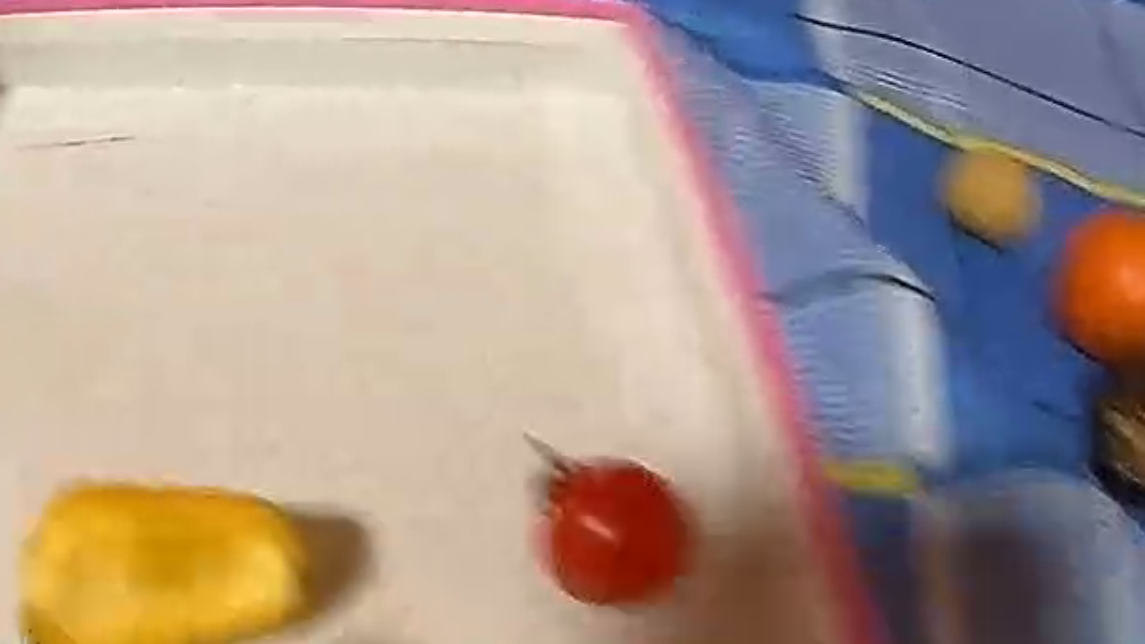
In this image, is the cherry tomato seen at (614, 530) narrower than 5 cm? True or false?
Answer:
True
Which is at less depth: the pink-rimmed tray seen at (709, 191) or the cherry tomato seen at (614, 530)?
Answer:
cherry tomato
